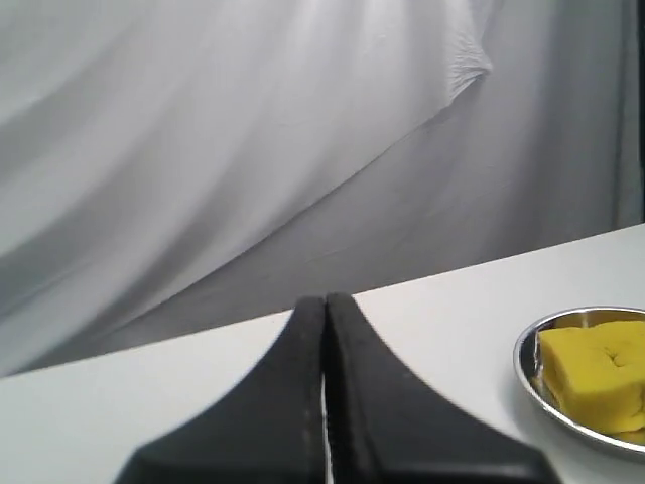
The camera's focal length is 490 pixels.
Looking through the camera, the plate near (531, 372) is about 22.3 in away.
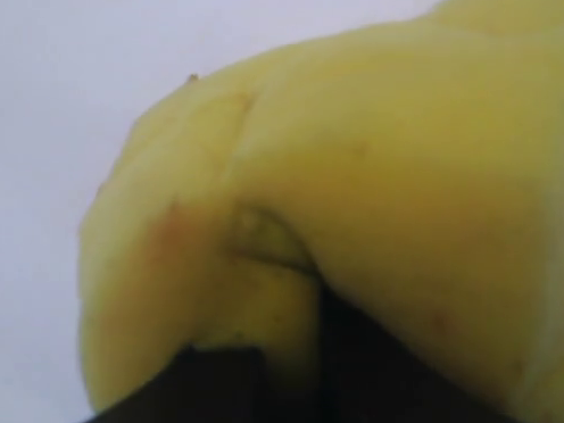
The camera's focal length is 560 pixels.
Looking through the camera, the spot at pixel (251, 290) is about 3.6 in away.
